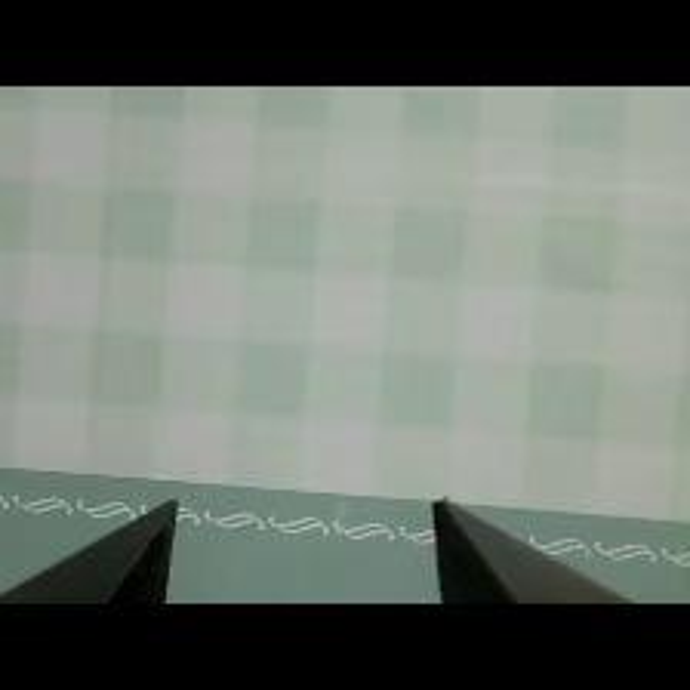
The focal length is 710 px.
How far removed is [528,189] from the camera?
38.2 cm

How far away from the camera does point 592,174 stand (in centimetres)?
38.1

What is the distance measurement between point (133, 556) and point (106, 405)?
24.0cm

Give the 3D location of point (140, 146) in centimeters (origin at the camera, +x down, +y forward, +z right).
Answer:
(-13.1, 38.9, -8.8)

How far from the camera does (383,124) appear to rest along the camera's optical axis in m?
0.386

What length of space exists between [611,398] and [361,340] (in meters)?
0.137

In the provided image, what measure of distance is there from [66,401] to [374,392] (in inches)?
6.62

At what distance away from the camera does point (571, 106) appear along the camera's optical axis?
38.4 centimetres

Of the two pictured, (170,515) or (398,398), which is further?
(398,398)

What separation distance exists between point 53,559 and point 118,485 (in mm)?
54

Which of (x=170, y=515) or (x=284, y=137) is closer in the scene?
(x=170, y=515)

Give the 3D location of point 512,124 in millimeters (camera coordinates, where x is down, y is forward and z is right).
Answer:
(-141, 384, 116)

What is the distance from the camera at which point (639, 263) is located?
0.379 metres

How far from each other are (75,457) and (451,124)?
274mm

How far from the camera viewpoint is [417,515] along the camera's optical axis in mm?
381

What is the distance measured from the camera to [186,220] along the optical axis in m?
0.385

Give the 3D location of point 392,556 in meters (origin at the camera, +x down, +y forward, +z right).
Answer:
(0.093, 0.381, 0.050)

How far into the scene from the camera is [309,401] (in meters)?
0.383

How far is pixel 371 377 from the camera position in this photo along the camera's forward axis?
1.254ft

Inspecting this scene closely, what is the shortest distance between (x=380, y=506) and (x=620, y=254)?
0.187m

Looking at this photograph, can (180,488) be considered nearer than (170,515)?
No
